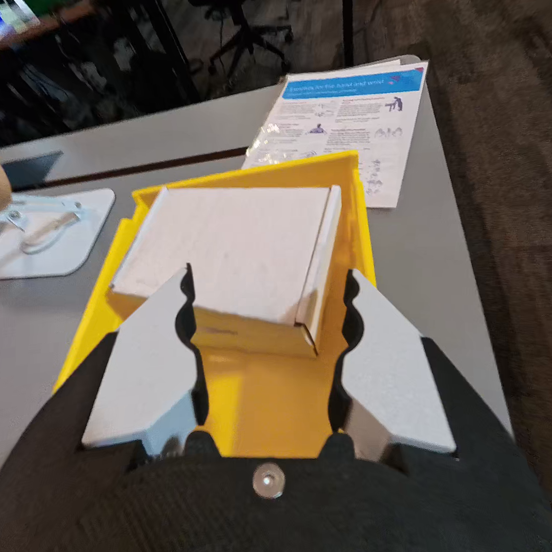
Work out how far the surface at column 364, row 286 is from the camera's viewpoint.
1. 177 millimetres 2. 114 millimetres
2
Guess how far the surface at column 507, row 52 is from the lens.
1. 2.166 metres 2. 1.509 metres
2
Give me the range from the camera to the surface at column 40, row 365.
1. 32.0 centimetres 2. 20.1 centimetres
1
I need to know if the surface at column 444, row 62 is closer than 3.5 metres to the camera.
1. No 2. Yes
2
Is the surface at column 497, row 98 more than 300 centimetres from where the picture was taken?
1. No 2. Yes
1
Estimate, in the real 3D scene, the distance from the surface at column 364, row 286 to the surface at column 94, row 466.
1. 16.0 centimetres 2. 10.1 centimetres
2
